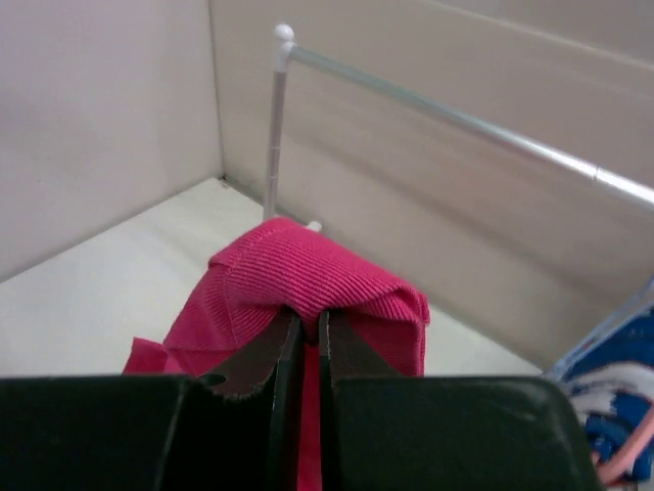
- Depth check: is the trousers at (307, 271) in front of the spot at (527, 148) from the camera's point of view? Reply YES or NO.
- YES.
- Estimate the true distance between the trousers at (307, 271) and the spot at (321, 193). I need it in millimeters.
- 866 millimeters.
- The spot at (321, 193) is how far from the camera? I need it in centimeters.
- 98.0 centimeters.
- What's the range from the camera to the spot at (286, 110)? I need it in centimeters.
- 91.4 centimeters.
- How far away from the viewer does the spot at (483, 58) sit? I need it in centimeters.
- 59.8 centimeters.
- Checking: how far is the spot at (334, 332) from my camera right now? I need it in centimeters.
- 10.2 centimeters.
